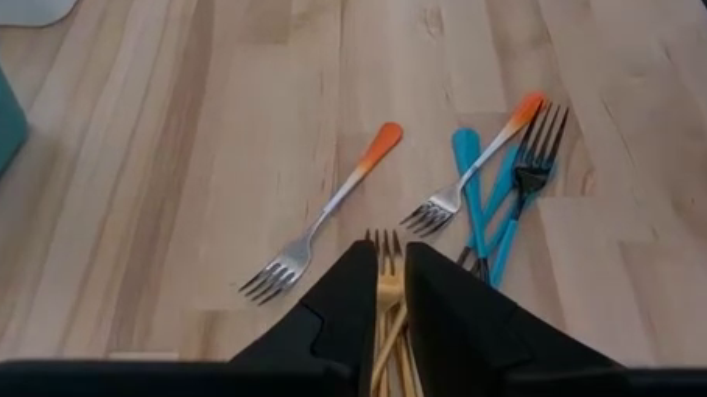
If this photo were rotated 90 degrees clockwise, would the blue handle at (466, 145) be below or above the orange-handled fork at (279, 276)?
a. below
b. above
a. below
After a horizontal flip of the picture, which one should I tell a viewer is the rightmost, the blue handle or the orange-handled fork at (279, 276)?
a. the blue handle
b. the orange-handled fork
b. the orange-handled fork
With the least rotation, the arm should get the dark fork at (545, 129) off the edge of the image. Should the camera yaw left or right?
a. left
b. right
a. left
